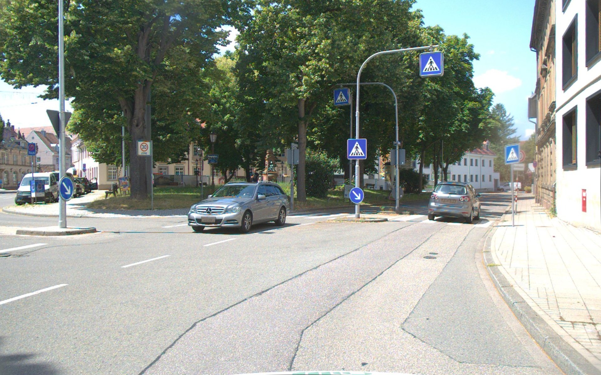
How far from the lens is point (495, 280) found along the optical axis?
8.11m

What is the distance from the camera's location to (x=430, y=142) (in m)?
55.8

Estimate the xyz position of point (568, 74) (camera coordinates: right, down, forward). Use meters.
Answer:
(10.49, -4.20, 20.18)

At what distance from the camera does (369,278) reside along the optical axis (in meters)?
8.07

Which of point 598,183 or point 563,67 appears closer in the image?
point 598,183

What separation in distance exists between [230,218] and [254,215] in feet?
2.74

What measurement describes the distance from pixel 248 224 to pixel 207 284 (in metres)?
7.54

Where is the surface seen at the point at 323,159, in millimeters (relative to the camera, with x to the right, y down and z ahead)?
(1270, -1644, 35069)

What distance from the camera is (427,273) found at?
859cm

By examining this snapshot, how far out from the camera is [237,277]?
25.9 feet

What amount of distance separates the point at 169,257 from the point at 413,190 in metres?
50.9

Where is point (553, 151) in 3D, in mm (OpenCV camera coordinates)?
(12486, -1575, 25417)

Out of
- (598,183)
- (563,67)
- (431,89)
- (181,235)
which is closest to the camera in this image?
(181,235)

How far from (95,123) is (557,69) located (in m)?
27.3

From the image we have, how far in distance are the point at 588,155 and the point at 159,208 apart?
678 inches

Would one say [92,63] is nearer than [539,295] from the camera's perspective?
No

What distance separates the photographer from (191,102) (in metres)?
29.2

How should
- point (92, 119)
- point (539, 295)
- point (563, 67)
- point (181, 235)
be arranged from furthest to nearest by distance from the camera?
point (92, 119), point (563, 67), point (181, 235), point (539, 295)

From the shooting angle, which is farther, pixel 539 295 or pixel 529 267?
pixel 529 267

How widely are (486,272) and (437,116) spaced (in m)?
37.5

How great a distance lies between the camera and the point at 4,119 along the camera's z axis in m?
68.4

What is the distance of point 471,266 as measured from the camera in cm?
954

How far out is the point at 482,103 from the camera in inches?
2088
